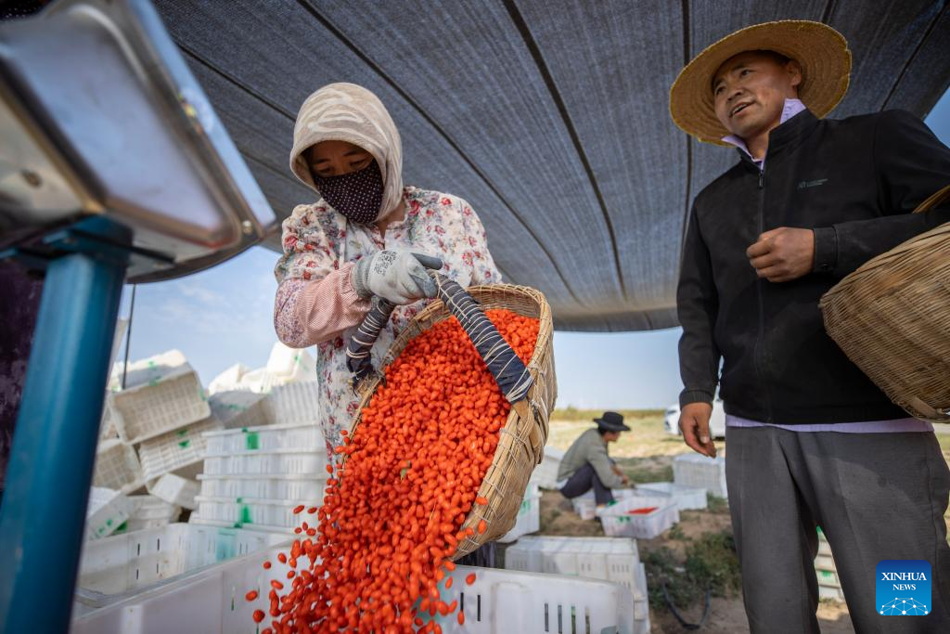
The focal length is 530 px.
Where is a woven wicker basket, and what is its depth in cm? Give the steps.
Pixel: (519, 418)
Opposite edges: (493, 284), (505, 533)
Size in pixels = √((505 − 493)² + (533 − 284)²) = 249 px
Actual size ≈ 38.3 cm
Depth = focal length × actual size / size in pixels = 530 × 38.3 / 249 = 81.5 cm
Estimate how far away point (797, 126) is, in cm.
97.6
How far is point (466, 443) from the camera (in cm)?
82.0
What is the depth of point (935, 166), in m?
0.82
